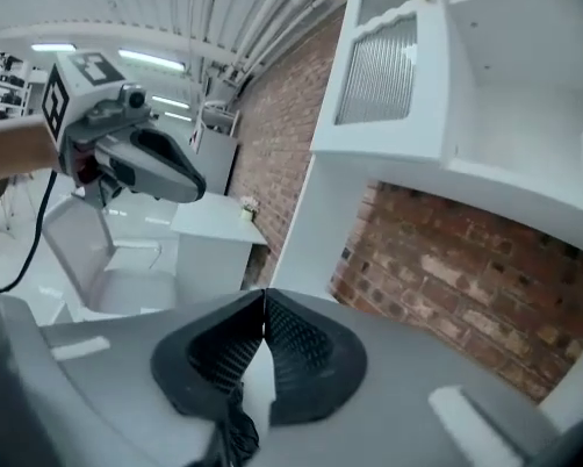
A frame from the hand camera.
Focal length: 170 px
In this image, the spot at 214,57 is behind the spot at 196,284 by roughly 65 cm.
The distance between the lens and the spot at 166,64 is 152 cm.
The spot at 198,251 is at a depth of 94 cm.
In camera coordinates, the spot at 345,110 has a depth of 33 cm.
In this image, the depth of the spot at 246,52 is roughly 136 cm.
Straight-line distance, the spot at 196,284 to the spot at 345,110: 117 cm.
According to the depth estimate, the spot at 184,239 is 87 cm from the camera.
